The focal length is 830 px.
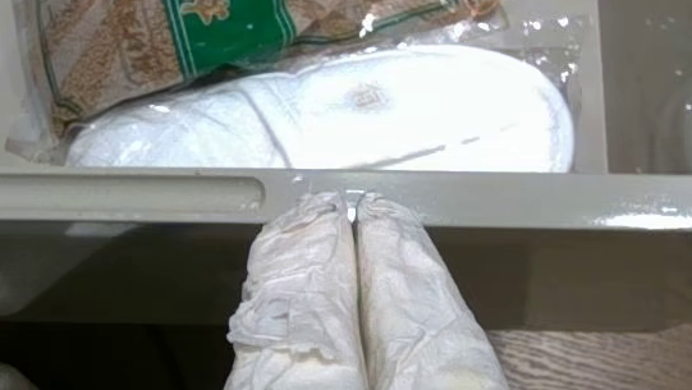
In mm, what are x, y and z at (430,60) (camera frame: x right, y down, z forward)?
(40, -61, 396)

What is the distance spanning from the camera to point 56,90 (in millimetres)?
408

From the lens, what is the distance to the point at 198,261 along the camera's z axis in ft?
1.00

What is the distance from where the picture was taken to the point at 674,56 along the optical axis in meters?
0.34

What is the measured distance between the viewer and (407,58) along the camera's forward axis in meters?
0.40

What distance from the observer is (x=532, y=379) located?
75.7 cm

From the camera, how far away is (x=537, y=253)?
0.28 meters

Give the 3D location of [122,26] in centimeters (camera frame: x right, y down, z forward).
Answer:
(-10.5, -7.9, 39.6)

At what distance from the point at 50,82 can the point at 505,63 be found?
22.0 cm

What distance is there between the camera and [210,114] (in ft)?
1.26

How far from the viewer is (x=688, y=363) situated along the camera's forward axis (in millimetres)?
763

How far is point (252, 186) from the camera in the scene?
0.866ft

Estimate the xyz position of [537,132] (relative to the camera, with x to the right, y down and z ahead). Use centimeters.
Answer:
(8.8, -2.7, 38.8)
